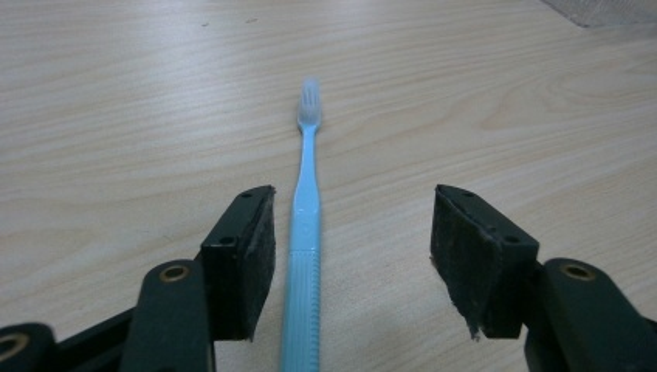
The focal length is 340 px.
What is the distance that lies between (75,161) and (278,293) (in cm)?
11.4

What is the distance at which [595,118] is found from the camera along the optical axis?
0.220 m

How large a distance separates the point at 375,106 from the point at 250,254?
151 mm

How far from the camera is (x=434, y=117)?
20.3 centimetres

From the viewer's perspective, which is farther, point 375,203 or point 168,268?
point 375,203

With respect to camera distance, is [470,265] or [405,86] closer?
[470,265]

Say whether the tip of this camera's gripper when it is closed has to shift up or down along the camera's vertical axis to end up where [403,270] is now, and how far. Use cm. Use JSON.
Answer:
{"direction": "down", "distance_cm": 2.8}

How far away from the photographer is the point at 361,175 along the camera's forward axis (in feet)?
0.554

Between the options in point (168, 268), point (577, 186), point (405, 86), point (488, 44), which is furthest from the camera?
point (488, 44)

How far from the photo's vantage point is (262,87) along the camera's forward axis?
20.2cm

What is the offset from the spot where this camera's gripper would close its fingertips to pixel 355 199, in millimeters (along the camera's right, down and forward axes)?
(3, -1, 46)

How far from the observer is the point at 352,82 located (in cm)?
21.5

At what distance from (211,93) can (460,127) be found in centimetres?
14.8

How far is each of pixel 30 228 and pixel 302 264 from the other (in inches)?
4.32

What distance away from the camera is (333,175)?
16.7 centimetres

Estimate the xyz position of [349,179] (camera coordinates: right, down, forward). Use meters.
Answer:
(0.010, -0.004, 0.167)

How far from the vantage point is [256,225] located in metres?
0.081

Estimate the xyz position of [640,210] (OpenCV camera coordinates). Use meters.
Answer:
(0.164, 0.013, 0.175)

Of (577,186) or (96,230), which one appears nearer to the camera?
(96,230)

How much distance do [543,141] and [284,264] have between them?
6.69 inches

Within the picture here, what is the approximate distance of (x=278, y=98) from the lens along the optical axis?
19.8cm

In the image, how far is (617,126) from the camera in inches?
8.56

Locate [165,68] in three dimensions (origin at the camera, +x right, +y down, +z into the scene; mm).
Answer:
(-100, -71, 204)

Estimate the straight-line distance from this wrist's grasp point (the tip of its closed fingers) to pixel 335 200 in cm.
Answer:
4.5

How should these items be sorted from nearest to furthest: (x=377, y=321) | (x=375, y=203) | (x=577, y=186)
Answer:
(x=377, y=321) < (x=375, y=203) < (x=577, y=186)

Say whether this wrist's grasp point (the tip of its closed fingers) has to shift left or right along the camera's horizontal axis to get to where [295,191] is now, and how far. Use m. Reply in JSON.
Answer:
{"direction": "left", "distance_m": 0.025}

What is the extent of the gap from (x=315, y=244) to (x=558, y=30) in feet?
1.006
